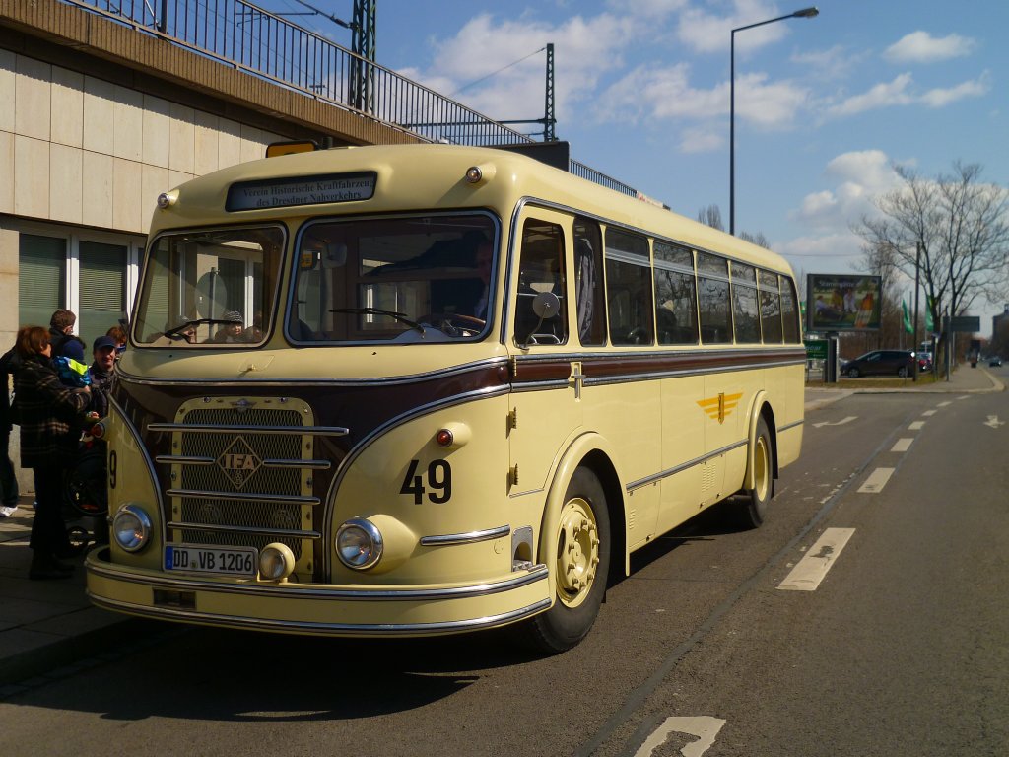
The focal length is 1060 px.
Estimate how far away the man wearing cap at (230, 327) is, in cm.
582.8
